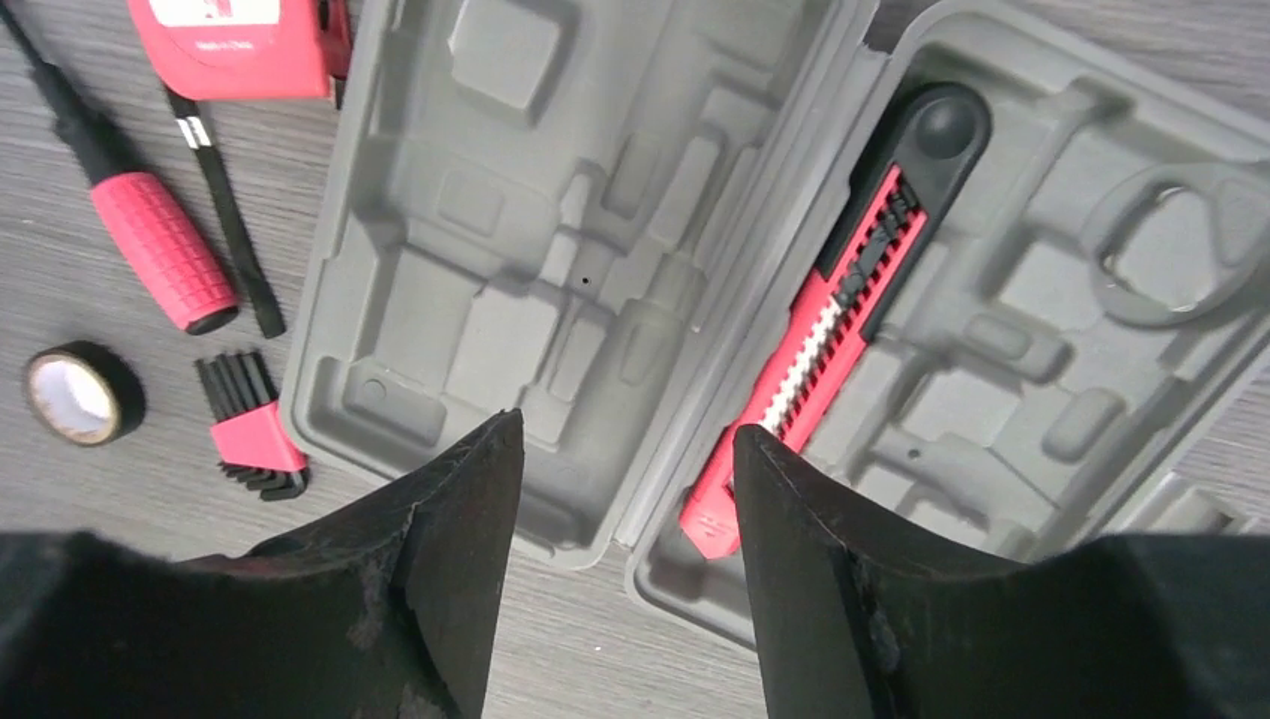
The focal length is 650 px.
> So how far is the tape measure near <231, 48> from the red screwdriver handle near <152, 231>? Answer in centimetres. Round it. Say it as you would aloud.
seven centimetres
> Would a 7.4 centimetres slot accommodate the black tape roll widthwise?
yep
> Do you think the red screwdriver handle or the black tape roll is closer to the camera?
the red screwdriver handle
